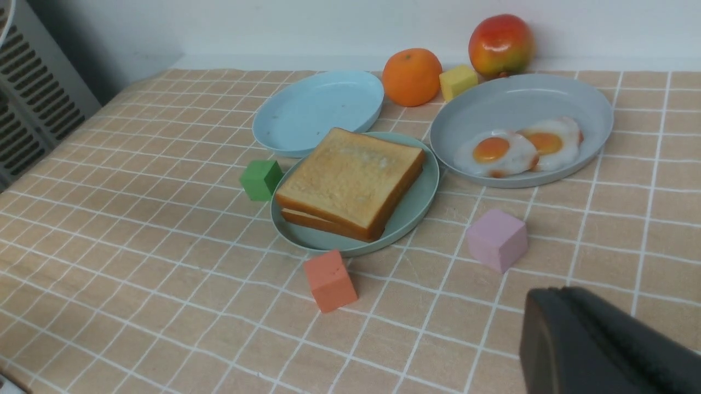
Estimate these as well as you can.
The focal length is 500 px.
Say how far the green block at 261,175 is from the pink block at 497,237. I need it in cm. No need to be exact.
Just about 28 cm.
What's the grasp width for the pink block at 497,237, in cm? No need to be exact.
About 5 cm across.
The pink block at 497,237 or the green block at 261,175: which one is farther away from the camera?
It would be the green block.
